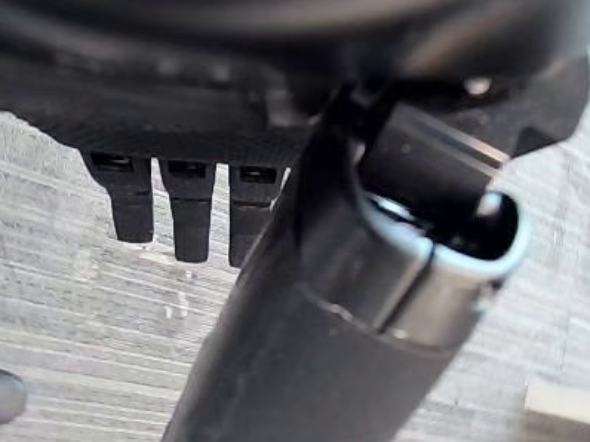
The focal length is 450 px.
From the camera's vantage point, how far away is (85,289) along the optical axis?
1.978ft

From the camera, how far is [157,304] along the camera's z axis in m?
0.643

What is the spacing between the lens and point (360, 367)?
0.056 meters

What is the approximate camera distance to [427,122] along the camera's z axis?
55 millimetres

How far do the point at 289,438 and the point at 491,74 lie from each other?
0.052 m

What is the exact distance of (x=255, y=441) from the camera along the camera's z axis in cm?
6.0

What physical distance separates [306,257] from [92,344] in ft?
2.072

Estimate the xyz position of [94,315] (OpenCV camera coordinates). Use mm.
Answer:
(-282, 131, 601)

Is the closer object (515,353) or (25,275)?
(25,275)

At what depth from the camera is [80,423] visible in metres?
0.569

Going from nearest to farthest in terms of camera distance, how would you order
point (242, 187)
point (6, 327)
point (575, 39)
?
point (575, 39)
point (242, 187)
point (6, 327)

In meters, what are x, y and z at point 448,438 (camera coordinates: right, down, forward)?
(0.290, 0.414, 0.835)

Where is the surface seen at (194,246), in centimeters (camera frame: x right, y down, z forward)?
(-4.1, 1.1, 17.8)

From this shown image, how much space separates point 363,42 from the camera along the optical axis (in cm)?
5.1

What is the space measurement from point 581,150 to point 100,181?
1.250m

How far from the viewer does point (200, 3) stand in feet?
0.157

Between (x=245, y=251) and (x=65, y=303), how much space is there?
53.0cm

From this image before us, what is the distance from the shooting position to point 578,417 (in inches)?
35.01

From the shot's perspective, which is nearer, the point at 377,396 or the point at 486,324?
the point at 377,396

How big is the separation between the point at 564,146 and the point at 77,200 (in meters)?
1.051

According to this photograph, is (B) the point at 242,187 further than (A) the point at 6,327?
No

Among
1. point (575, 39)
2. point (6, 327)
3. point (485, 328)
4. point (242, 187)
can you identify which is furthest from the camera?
point (485, 328)

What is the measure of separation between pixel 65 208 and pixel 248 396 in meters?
0.635
